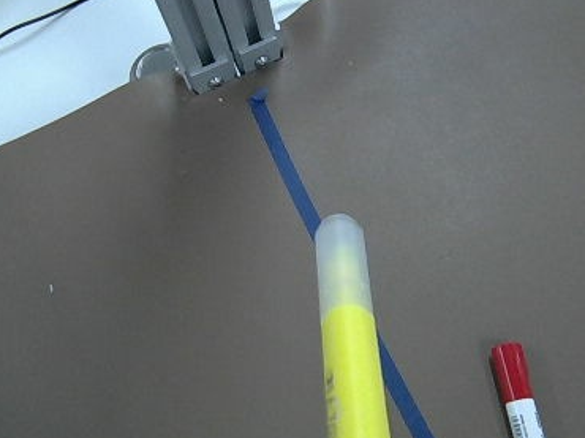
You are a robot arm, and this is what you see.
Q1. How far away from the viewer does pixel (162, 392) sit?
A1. Approximately 41.6 cm.

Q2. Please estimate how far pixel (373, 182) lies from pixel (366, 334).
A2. Approximately 25.7 cm.

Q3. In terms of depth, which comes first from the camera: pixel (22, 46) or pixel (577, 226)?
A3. Pixel (577, 226).

